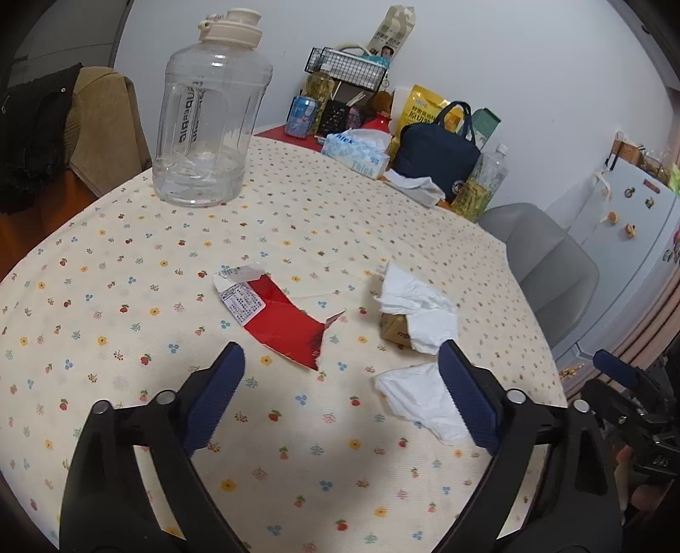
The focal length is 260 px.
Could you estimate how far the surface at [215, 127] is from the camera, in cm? roughly 21.5 centimetres
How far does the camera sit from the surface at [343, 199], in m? roughly 0.401 metres
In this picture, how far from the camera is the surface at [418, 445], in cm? roughly 15.0 centimetres
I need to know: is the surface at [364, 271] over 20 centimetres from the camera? yes
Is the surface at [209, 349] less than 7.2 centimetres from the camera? no
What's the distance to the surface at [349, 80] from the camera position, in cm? roughly 67.9 centimetres
